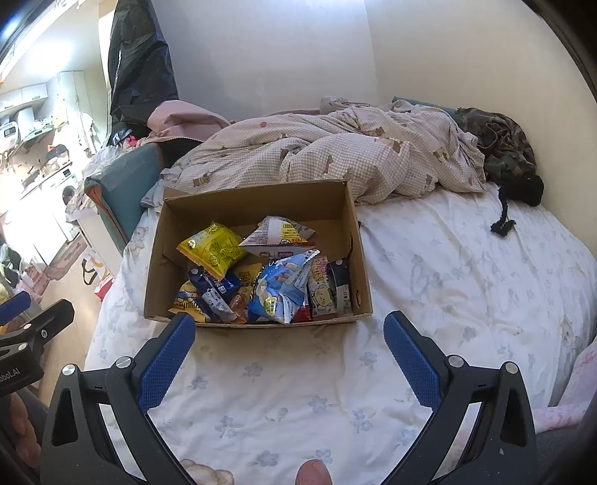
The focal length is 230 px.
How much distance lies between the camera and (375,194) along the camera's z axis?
1.640 feet

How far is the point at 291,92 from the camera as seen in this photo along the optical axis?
1411 millimetres

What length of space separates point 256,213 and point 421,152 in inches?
17.37

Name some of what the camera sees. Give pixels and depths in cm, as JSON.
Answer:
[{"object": "blue-and-white bag", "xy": [280, 291], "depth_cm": 25.4}, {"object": "floral white sheet", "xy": [448, 284], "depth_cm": 30.3}, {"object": "open cardboard box", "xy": [254, 198], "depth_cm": 32.9}, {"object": "white pyramid packet", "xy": [280, 239], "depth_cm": 30.6}, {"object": "yellow bag", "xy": [211, 248], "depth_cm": 31.2}, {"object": "rumpled checked quilt", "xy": [336, 149], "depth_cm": 50.7}]

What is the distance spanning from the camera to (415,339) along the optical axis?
79 mm

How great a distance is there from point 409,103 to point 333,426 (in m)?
1.28

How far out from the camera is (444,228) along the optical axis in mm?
409

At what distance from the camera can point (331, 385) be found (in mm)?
239

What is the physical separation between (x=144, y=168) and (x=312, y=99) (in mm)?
1321

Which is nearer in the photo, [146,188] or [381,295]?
[381,295]

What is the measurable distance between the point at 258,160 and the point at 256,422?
0.59 metres

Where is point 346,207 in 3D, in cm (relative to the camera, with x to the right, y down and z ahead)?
(8.2, -5.9, 32.1)

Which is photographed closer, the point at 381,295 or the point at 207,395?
the point at 207,395

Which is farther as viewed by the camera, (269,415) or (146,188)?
(146,188)

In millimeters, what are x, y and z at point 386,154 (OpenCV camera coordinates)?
(219, -211, 454)

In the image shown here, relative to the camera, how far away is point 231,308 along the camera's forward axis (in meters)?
0.31

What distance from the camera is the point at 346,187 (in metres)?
0.30

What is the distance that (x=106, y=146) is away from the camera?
76.0 cm
